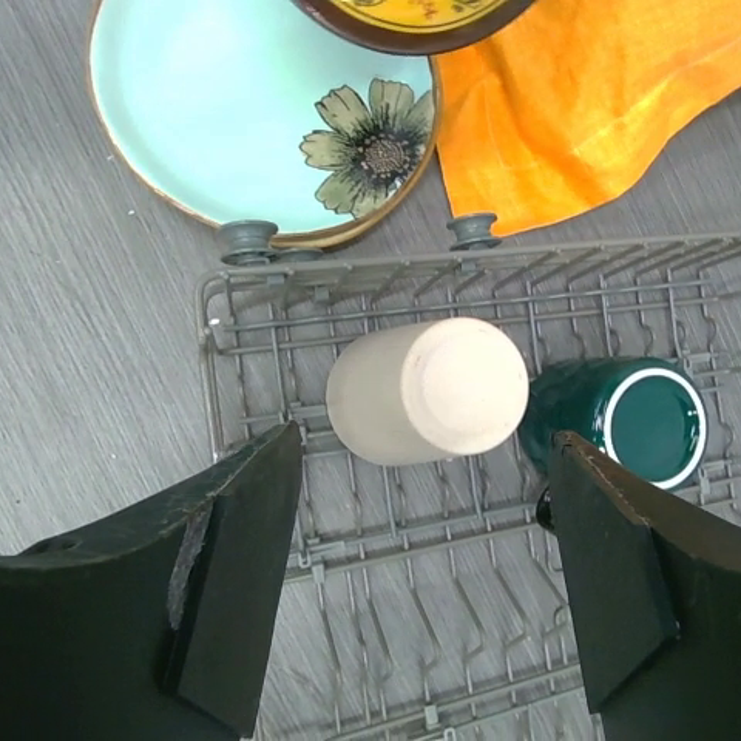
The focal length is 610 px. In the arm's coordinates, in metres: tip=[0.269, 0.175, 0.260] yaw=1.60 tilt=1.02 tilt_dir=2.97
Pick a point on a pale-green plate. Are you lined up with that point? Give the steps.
Pale-green plate: at (249, 115)
Where the gripper would land if it went straight down: (314, 439)
Gap right in the picture ≈ -0.047 m
Gap up in the picture ≈ 0.193 m
Picture right, in the arm's axes = (cos(yaw), sin(yaw)) = (cos(1.60), sin(1.60)) = (-0.029, 1.000)
Picture up, in the arm's axes = (-sin(yaw), cos(yaw)) = (-1.000, -0.029)
Move = gap right × picture right + gap up × picture up = -0.047 × (-0.029, 1.000) + 0.193 × (-1.000, -0.029) = (-0.192, -0.053) m
Goal = tip + move = (0.269, 0.175) + (-0.192, -0.053) = (0.077, 0.122) m
Distance to move = √((-0.192)² + (-0.053)²) = 0.199 m
Lined up (within 0.02 m)? 0.199 ≥ 0.02, so no
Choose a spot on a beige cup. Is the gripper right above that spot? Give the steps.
Beige cup: at (426, 392)
Where the gripper would land if it went straight down: (314, 439)
Gap right in the picture ≈ 0.032 m
Gap up in the picture ≈ 0.020 m
Picture right, in the arm's axes = (cos(yaw), sin(yaw)) = (cos(1.60), sin(1.60)) = (-0.029, 1.000)
Picture up, in the arm's axes = (-sin(yaw), cos(yaw)) = (-1.000, -0.029)
Move = gap right × picture right + gap up × picture up = 0.032 × (-0.029, 1.000) + 0.020 × (-1.000, -0.029) = (-0.021, 0.031) m
Goal = tip + move = (0.269, 0.175) + (-0.021, 0.031) = (0.248, 0.206) m
Distance to move = √((-0.021)² + 0.031²) = 0.037 m
Lined up (within 0.02 m)? 0.037 ≥ 0.02, so no
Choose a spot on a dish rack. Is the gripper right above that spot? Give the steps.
Dish rack: at (423, 625)
Where the gripper would land if it went straight down: (314, 439)
Gap right in the picture ≈ 0.073 m
Gap up in the picture ≈ -0.120 m
Picture right, in the arm's axes = (cos(yaw), sin(yaw)) = (cos(1.60), sin(1.60)) = (-0.029, 1.000)
Picture up, in the arm's axes = (-sin(yaw), cos(yaw)) = (-1.000, -0.029)
Move = gap right × picture right + gap up × picture up = 0.073 × (-0.029, 1.000) + (-0.120) × (-1.000, -0.029) = (0.118, 0.076) m
Goal = tip + move = (0.269, 0.175) + (0.118, 0.076) = (0.387, 0.251) m
Distance to move = √(0.118² + 0.076²) = 0.140 m
Lined up (within 0.02 m)? 0.140 ≥ 0.02, so no
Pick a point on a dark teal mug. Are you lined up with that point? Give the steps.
Dark teal mug: at (636, 408)
Where the gripper would land if it went straight down: (314, 439)
Gap right in the picture ≈ 0.167 m
Gap up in the picture ≈ 0.018 m
Picture right, in the arm's axes = (cos(yaw), sin(yaw)) = (cos(1.60), sin(1.60)) = (-0.029, 1.000)
Picture up, in the arm's axes = (-sin(yaw), cos(yaw)) = (-1.000, -0.029)
Move = gap right × picture right + gap up × picture up = 0.167 × (-0.029, 1.000) + 0.018 × (-1.000, -0.029) = (-0.023, 0.166) m
Goal = tip + move = (0.269, 0.175) + (-0.023, 0.166) = (0.246, 0.341) m
Distance to move = √((-0.023)² + 0.166²) = 0.168 m
Lined up (within 0.02 m)? 0.168 ≥ 0.02, so no
